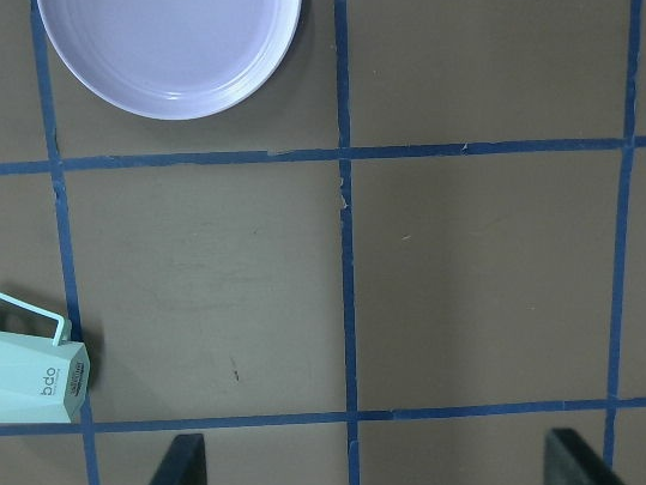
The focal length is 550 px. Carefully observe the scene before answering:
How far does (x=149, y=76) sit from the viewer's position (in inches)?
17.75

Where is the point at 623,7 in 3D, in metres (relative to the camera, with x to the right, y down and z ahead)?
(0.245, -0.192, 0.447)

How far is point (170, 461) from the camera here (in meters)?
0.13

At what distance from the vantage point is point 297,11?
43.3 centimetres

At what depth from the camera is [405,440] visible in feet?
1.69

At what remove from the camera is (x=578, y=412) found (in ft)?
1.68

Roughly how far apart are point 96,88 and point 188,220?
12.7 centimetres

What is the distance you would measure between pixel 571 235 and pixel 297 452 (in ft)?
1.03

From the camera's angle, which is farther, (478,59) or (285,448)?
(285,448)

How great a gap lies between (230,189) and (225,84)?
0.282ft

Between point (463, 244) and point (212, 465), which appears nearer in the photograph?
point (463, 244)

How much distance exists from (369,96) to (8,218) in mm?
321

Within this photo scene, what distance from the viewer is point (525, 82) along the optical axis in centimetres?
45.7

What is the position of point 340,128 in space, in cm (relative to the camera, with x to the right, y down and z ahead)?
(1.5, -9.5, 46.2)

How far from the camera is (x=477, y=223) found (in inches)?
18.82

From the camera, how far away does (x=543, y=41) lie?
1.481ft

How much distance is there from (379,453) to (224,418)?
0.482 feet

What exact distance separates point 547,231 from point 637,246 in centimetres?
8.2

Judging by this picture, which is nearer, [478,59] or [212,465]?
[478,59]

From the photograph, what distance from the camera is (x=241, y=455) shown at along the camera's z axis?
0.52 meters

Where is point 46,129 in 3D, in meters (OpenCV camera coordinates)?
(-0.228, -0.093, 0.460)
